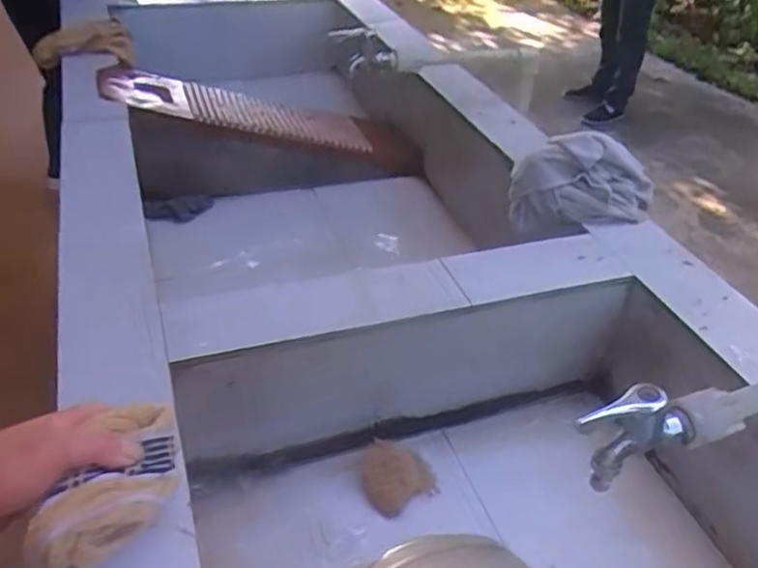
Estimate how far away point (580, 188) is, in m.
0.81
